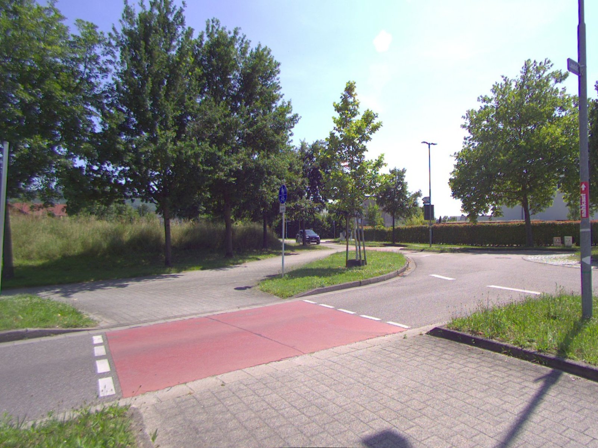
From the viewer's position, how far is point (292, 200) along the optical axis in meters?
27.1

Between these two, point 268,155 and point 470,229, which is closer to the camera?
point 268,155

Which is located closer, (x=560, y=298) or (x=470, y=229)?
(x=560, y=298)

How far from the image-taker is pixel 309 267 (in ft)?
44.3

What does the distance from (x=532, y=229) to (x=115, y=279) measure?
3973 centimetres

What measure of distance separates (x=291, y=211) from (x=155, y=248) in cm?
1016

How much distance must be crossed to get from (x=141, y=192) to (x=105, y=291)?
658cm

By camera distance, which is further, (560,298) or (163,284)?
(163,284)

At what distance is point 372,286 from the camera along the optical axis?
33.2ft

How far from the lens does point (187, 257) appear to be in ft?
68.2

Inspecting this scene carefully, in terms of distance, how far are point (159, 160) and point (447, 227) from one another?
121 ft

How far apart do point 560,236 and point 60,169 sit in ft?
141

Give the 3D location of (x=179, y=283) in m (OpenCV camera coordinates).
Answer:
(-3.55, 1.73, 11.20)

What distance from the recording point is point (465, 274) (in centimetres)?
1176

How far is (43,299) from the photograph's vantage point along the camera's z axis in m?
8.90

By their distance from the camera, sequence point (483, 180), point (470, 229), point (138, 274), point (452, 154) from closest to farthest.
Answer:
1. point (138, 274)
2. point (483, 180)
3. point (452, 154)
4. point (470, 229)

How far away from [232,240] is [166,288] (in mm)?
16166

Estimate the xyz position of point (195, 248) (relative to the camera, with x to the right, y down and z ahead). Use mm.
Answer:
(-6449, 1464, 23353)

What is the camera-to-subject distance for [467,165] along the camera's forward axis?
101 feet

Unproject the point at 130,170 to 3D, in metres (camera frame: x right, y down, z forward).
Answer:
(-6.98, -2.14, 15.77)

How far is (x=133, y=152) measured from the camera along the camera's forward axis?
14478 millimetres

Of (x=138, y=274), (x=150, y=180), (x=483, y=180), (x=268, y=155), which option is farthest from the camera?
(x=483, y=180)

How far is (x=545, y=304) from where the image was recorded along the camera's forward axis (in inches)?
217
